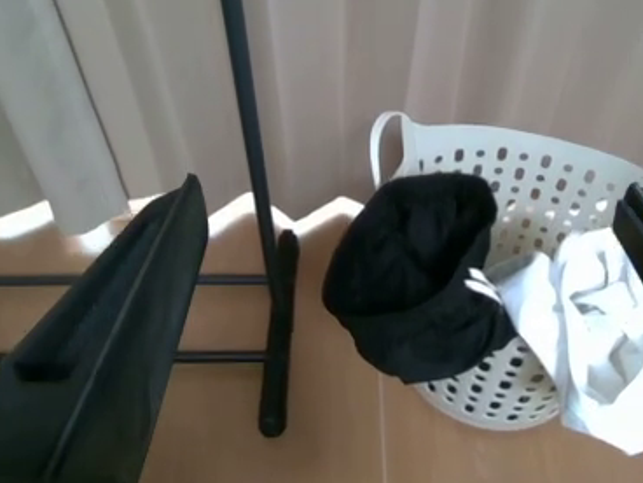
**Tell me the distance from the viewpoint to pixel x=629, y=352.**
55.4 centimetres

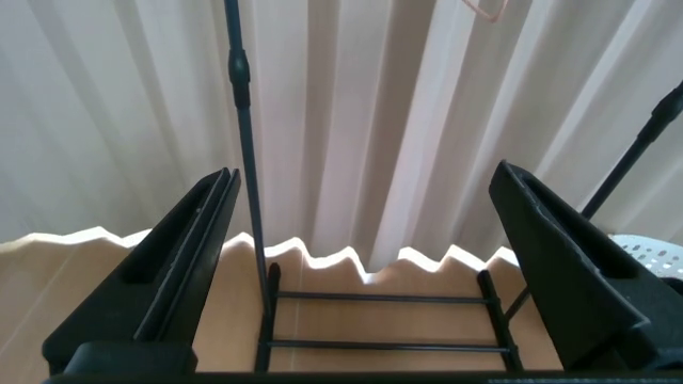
**Tell me the distance from the viewpoint to pixel x=346, y=301.**
120.3 centimetres

